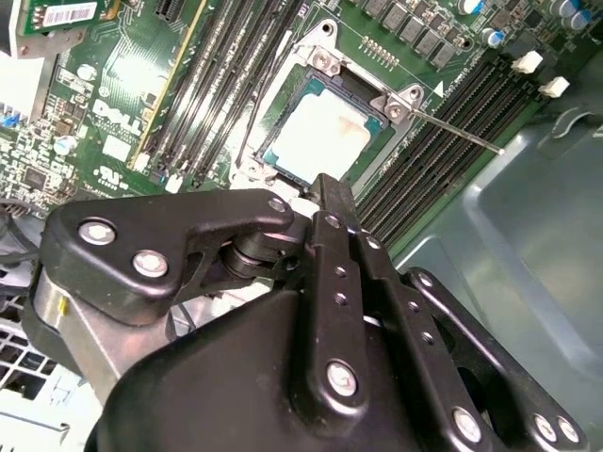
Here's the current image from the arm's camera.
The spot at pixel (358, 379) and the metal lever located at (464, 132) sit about 17.5cm from each other.
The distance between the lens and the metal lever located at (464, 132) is 20.0cm.
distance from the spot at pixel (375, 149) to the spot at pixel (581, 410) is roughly 14.6cm
